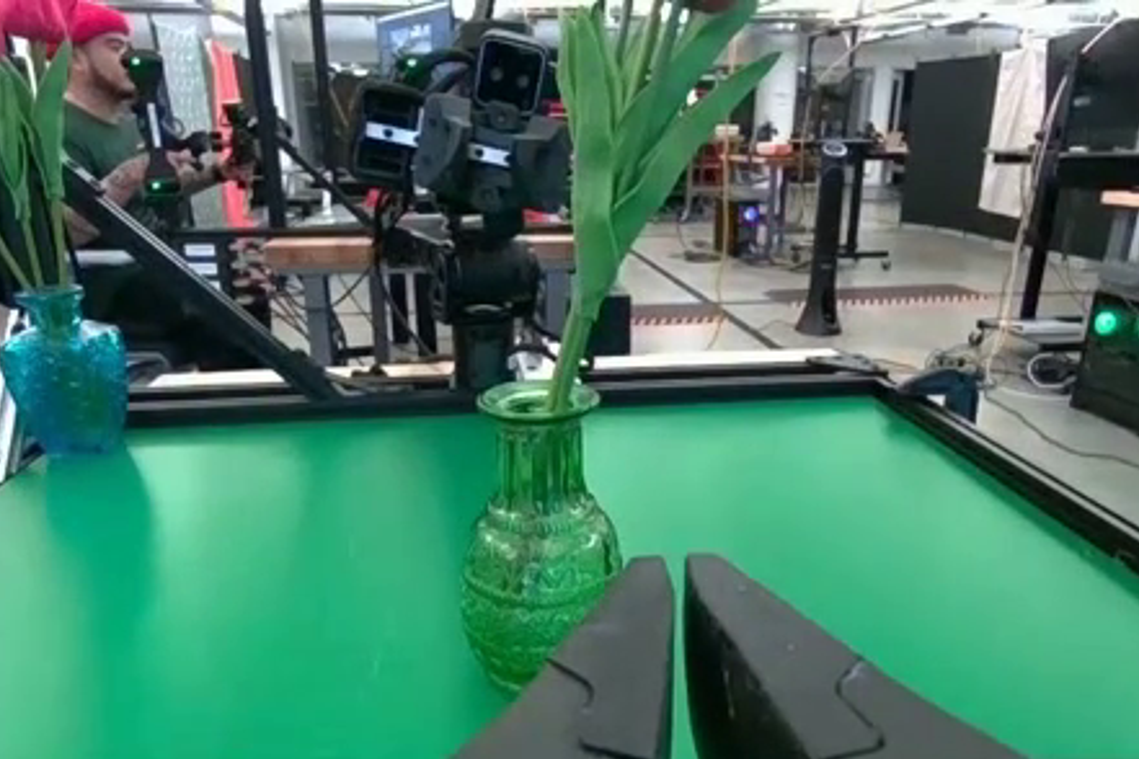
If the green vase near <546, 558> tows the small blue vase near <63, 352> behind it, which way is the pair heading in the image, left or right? right
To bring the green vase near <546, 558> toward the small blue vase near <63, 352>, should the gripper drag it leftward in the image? yes
